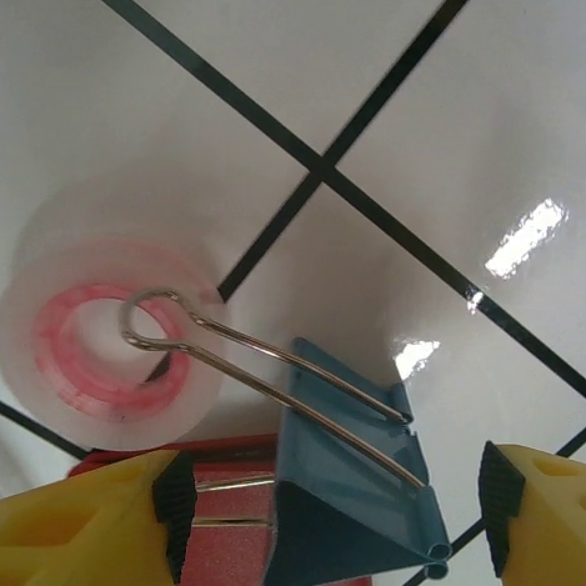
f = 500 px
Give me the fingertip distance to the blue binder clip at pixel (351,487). About 0.004 metres from the blue binder clip at pixel (351,487).
